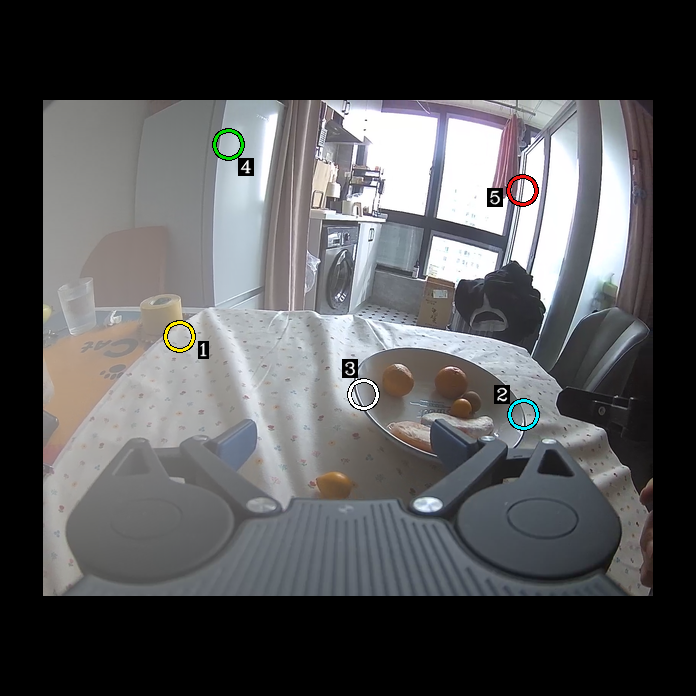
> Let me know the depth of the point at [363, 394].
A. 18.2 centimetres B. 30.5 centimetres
B. 30.5 centimetres
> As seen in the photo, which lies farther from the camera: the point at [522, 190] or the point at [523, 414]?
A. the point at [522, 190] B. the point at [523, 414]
A. the point at [522, 190]
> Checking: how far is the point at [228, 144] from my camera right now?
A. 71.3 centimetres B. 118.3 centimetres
A. 71.3 centimetres
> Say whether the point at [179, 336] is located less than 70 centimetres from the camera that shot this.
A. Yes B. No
A. Yes
